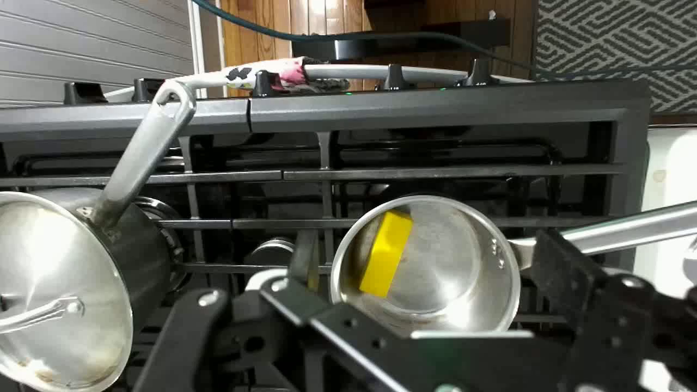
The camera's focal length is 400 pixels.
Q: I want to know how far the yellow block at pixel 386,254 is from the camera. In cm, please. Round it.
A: about 38 centimetres
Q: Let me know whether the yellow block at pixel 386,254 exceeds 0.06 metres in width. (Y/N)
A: N
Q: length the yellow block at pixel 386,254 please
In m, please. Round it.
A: about 0.09 metres
